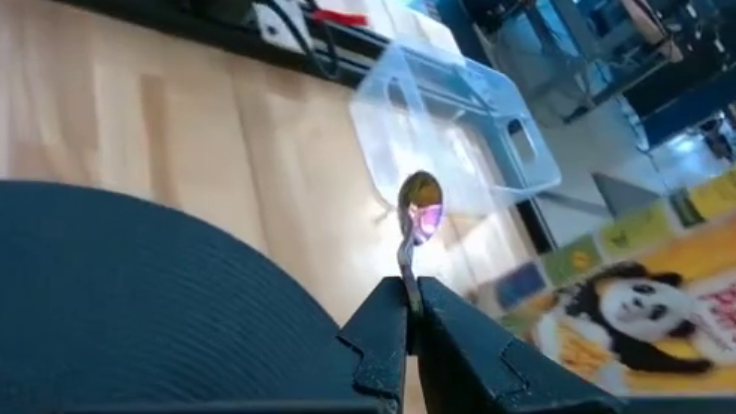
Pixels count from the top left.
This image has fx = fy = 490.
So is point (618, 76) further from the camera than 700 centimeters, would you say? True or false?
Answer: False.
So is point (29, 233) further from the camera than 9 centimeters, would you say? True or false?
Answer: True.
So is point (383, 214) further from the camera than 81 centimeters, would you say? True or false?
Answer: False.
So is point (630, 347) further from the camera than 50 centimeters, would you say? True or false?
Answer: False.
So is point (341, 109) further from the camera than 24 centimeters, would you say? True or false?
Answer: True.
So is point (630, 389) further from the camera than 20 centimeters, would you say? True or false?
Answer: True.
